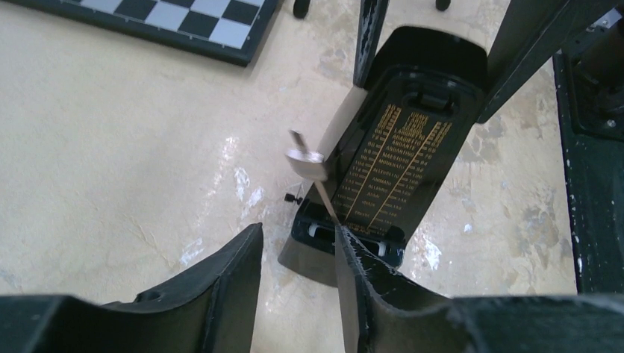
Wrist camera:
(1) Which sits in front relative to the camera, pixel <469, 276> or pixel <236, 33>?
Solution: pixel <469, 276>
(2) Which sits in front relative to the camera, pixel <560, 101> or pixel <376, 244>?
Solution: pixel <376, 244>
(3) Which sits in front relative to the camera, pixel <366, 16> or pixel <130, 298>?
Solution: pixel <366, 16>
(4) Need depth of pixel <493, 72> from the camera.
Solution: 116 millimeters
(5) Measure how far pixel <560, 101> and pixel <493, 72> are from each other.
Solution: 369 millimeters
